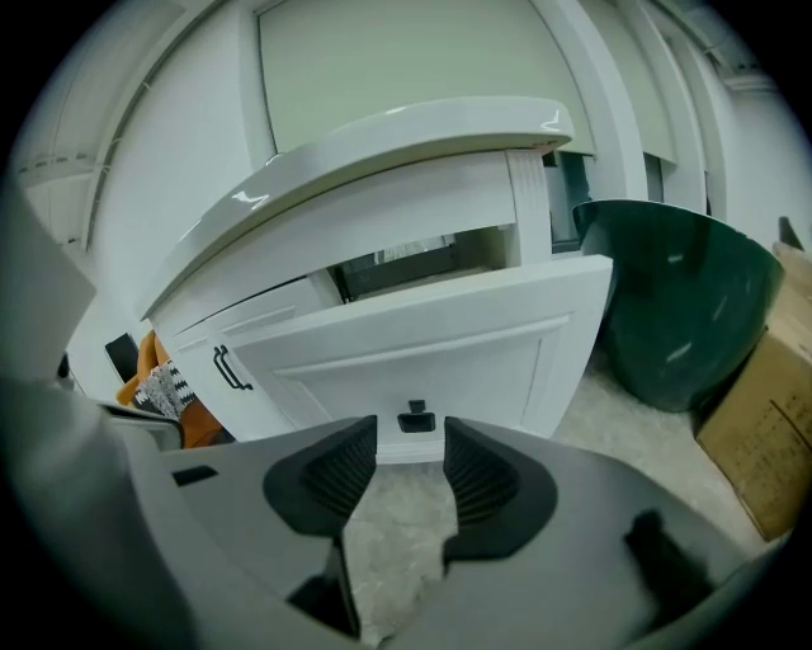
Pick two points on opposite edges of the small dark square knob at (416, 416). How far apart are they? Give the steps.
Physical size ~ 3.1 cm
Edge pixels: (397, 416), (434, 416)
Apparent size = 434 - 397 = 37 px
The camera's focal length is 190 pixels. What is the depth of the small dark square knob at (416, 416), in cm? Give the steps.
Depth = focal length * physical size / apparent size = 190 * 3.1 / 37 = 15.9 cm
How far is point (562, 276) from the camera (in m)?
0.09
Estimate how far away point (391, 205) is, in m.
0.20
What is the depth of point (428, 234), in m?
0.22
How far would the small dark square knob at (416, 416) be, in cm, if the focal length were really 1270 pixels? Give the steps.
Depth = focal length * physical size / apparent size = 1270 * 3.1 / 37 = 106.4 cm
